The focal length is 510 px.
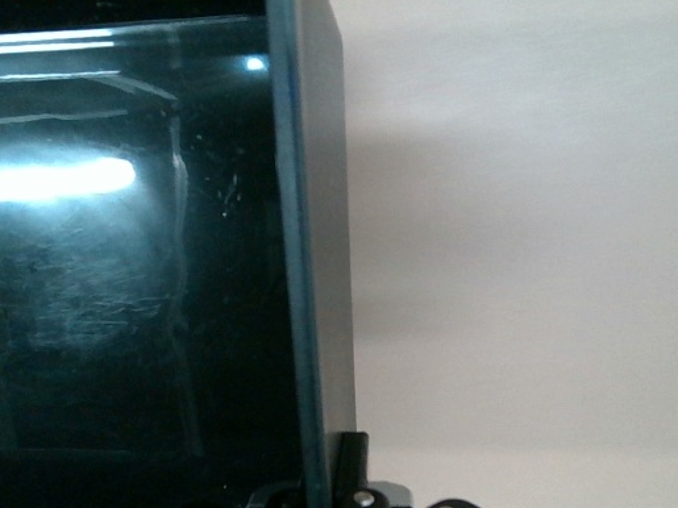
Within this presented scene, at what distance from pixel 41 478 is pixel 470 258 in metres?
0.247

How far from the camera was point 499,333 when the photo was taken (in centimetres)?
32.3

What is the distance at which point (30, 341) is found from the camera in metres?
0.215

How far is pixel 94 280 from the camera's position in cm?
20.4

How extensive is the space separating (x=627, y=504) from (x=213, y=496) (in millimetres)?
300

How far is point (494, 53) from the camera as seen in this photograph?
28.3 cm

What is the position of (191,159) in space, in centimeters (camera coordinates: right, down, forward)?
(-5.4, -3.4, 19.2)

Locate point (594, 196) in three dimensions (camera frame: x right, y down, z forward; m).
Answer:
(0.152, -0.034, 0.294)

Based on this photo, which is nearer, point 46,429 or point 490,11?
point 46,429

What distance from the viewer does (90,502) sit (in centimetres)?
21.8

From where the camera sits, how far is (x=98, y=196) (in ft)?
0.650

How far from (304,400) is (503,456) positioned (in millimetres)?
293

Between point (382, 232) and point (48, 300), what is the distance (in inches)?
7.17

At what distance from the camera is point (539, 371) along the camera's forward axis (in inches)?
12.82

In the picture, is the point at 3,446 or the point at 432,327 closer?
the point at 3,446

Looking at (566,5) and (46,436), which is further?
(566,5)

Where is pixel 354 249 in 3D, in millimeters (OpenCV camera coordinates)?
(10, -3, 323)

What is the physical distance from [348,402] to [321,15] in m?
0.110

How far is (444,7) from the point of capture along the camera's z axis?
281mm

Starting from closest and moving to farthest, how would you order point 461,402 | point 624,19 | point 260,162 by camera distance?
point 260,162 → point 624,19 → point 461,402

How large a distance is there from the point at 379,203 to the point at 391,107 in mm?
57

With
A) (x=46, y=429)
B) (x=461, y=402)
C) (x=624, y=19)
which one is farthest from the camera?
(x=461, y=402)

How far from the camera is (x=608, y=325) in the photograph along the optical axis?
0.312 meters
